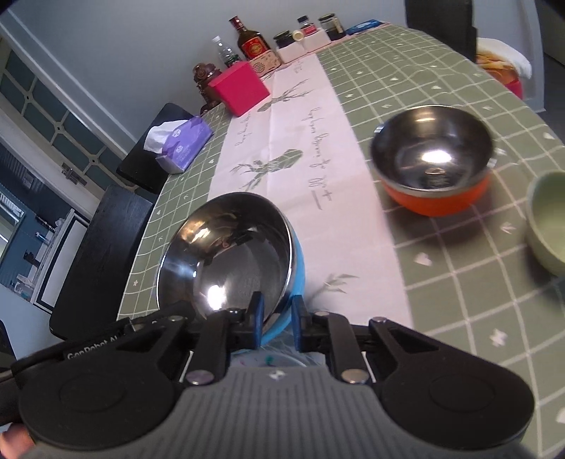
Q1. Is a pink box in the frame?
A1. Yes

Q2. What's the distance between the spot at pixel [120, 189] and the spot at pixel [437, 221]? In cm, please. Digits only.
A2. 69.8

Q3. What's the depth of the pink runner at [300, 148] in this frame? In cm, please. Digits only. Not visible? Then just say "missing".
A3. 42.6

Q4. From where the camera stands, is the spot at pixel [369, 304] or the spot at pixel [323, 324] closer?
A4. spot at pixel [323, 324]

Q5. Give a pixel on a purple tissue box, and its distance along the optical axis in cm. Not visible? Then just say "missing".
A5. [184, 143], 63.3 cm

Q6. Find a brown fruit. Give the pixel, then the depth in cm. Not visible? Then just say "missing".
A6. missing

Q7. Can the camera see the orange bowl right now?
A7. Yes

